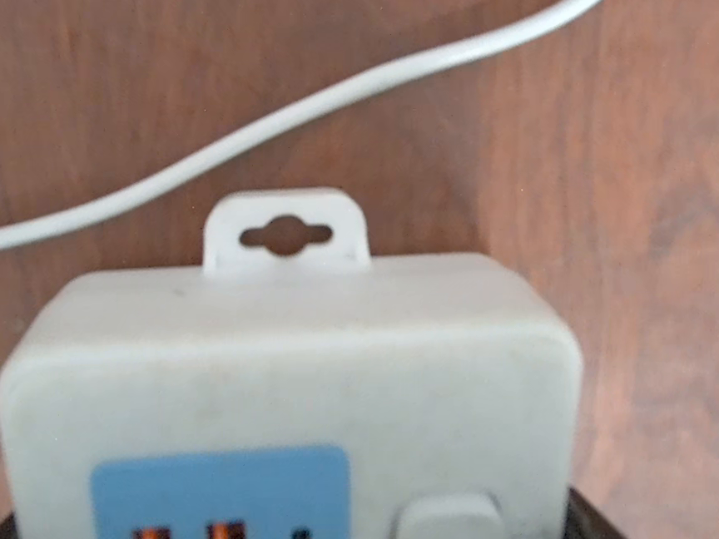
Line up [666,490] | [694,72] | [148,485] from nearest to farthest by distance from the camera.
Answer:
[148,485] < [694,72] < [666,490]

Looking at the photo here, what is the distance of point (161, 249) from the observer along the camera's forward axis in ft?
0.30

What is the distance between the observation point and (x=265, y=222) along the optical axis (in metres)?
0.09

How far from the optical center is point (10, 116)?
8.1cm

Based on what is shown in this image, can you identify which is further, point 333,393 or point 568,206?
point 568,206

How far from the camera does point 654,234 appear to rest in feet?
0.35

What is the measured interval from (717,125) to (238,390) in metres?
0.09

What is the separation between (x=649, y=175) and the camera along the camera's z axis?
102 mm

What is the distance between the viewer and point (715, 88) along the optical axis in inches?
3.87

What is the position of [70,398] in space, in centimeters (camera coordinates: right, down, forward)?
(-3.4, 1.4, 6.4)

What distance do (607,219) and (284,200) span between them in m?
0.06

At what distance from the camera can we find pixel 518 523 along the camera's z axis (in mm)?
79

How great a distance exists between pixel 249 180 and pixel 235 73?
0.65 inches

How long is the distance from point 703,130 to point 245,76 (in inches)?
3.14

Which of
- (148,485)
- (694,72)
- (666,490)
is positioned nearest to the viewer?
(148,485)

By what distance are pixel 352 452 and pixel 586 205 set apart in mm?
60

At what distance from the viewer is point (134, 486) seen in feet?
0.22

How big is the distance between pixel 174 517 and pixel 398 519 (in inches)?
1.08

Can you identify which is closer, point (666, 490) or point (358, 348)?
point (358, 348)

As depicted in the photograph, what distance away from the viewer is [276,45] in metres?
0.08

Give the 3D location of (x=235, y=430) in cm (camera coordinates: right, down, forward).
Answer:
(-1.5, 1.7, 6.8)

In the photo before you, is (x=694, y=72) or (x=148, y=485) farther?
(x=694, y=72)

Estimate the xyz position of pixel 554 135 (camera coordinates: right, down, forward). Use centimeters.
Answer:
(3.3, -2.2, 9.7)
